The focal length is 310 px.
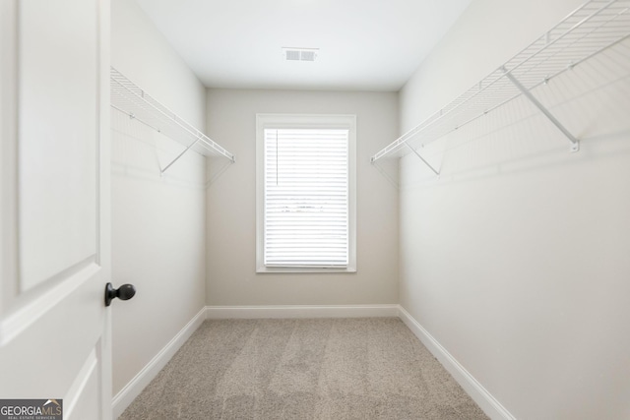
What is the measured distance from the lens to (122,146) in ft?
5.75

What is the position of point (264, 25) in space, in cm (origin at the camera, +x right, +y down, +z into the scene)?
(-36, -131, 217)

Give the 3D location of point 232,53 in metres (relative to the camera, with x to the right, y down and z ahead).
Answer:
(-0.69, -1.31, 2.55)

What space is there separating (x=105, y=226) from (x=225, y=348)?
2.07 m

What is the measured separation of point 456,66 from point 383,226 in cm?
171

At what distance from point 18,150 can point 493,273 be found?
1945mm

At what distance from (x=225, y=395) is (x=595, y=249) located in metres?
2.04

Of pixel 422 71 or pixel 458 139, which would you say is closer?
pixel 458 139

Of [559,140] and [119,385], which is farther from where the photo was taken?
[119,385]

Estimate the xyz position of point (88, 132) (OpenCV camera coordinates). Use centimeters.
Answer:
(-52, -18, 69)

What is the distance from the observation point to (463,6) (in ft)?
6.45

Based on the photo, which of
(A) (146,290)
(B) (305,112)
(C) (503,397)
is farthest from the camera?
(B) (305,112)

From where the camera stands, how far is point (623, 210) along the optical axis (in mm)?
1028

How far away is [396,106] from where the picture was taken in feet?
11.0

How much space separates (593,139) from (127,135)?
2254mm

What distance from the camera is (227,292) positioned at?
3266mm

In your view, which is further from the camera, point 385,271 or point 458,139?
point 385,271

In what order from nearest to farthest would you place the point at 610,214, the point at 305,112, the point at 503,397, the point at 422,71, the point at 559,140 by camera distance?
the point at 610,214
the point at 559,140
the point at 503,397
the point at 422,71
the point at 305,112

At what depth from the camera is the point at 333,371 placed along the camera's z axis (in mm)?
2189

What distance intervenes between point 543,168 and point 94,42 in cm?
167

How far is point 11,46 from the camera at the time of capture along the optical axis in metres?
0.42

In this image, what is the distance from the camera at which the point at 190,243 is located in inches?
111

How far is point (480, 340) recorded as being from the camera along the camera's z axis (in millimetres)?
1805
